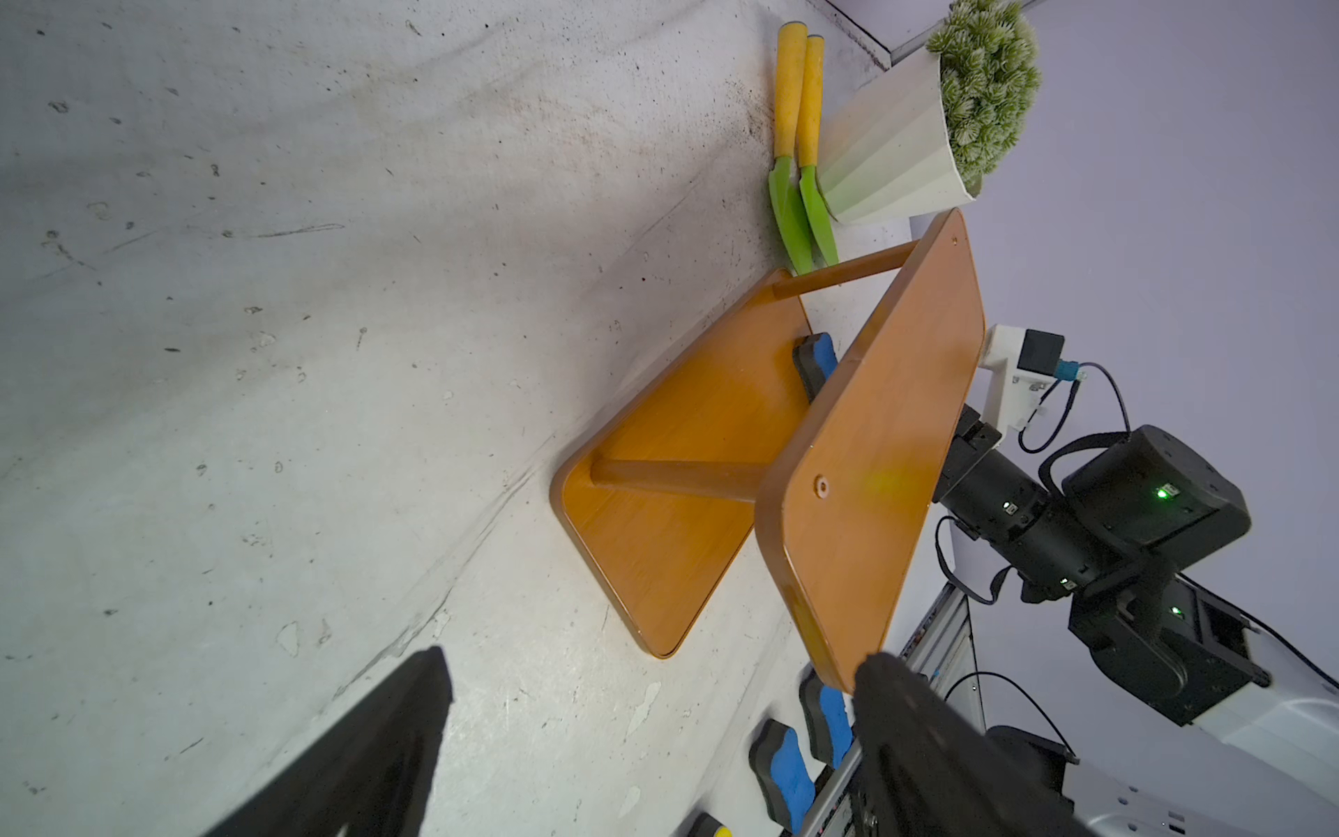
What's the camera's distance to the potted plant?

Around 39.6 cm

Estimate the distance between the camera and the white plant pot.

Around 42.7 cm

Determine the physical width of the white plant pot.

Around 11.2 cm

